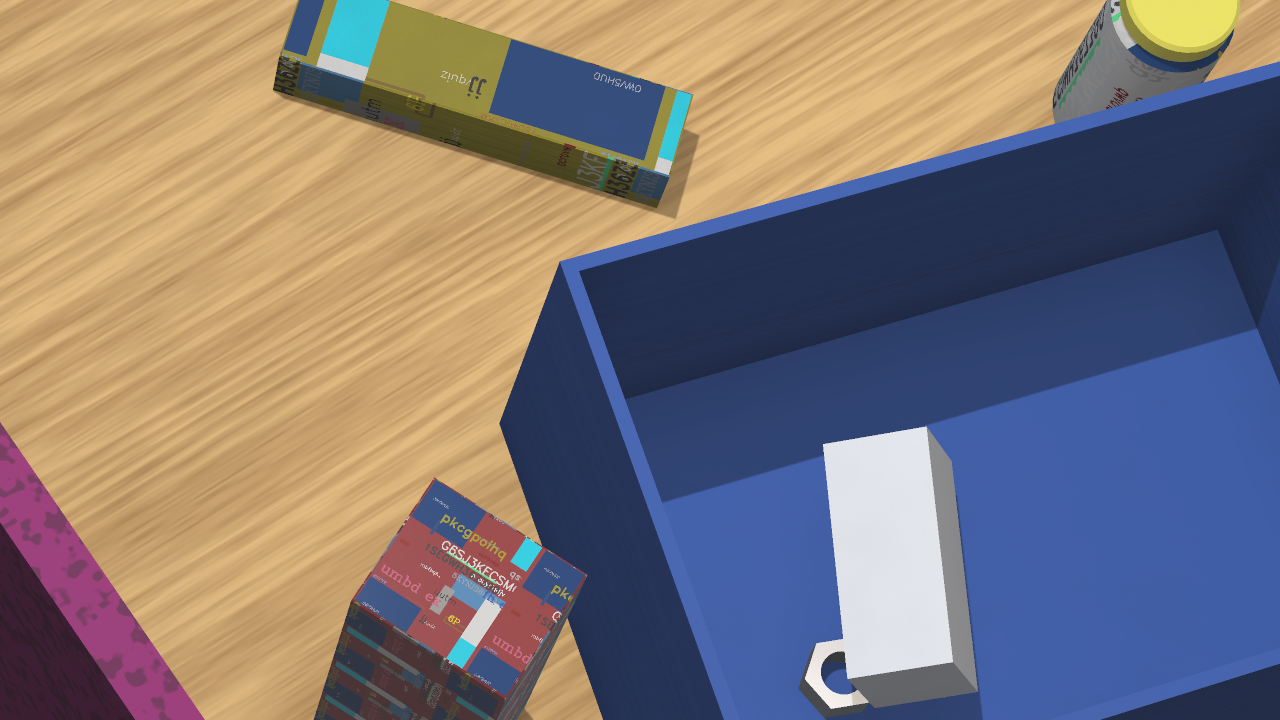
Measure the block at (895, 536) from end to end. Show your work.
True span ≈ 12.4 cm
Opposite edges: (884, 434), (914, 701)
Span in pixels = √((914 − 884)² + (701 − 434)²) = 269 px
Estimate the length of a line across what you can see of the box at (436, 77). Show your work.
True span ≈ 19.4 cm
Opposite edges: (287, 31), (676, 151)
Span in pixels = √((676 − 287)² + (151 − 31)²) = 407 px
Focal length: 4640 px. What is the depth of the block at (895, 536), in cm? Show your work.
Depth = focal length × true span ÷ span in pixels = 4640 × 12.4 ÷ 269 = 213.9 cm
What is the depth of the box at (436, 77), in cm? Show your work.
Depth = focal length × true span ÷ span in pixels = 4640 × 19.4 ÷ 407 = 221.2 cm
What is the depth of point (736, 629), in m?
2.178
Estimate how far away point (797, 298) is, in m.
2.146
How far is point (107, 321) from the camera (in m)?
2.186
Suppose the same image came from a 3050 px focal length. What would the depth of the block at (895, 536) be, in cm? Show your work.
Depth = focal length × true span ÷ span in pixels = 3050 × 12.4 ÷ 269 = 140.6 cm
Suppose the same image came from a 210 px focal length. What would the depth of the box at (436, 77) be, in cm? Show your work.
Depth = focal length × true span ÷ span in pixels = 210 × 19.4 ÷ 407 = 10.0 cm
